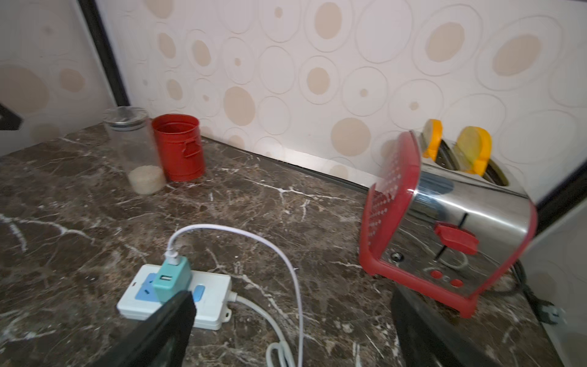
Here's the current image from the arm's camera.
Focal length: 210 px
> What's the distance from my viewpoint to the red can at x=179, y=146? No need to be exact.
Roughly 17 inches.
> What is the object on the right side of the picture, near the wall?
It is a red and silver toaster with yellow items sticking out of its top.
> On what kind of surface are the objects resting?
A dark, marble-patterned countertop.
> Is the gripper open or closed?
The gripper is open.
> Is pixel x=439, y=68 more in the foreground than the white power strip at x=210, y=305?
No.
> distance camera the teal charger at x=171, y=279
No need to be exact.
Roughly 9 inches.
